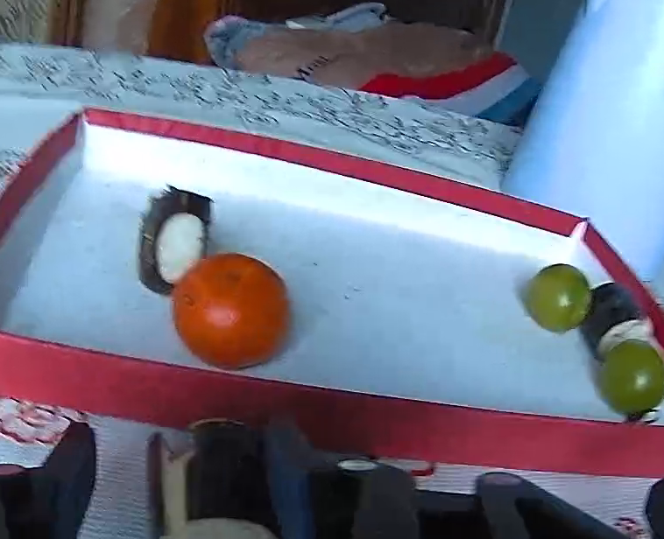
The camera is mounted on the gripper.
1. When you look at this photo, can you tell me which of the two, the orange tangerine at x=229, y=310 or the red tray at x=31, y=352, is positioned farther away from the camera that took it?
The orange tangerine.
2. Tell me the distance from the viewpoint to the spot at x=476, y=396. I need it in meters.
0.264 meters.
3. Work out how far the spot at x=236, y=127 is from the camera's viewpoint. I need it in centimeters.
46.0 centimeters.
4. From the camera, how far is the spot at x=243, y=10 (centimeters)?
117.8 centimeters.
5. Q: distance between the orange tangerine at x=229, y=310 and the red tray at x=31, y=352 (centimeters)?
7.1 centimeters.
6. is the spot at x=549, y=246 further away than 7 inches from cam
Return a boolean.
True
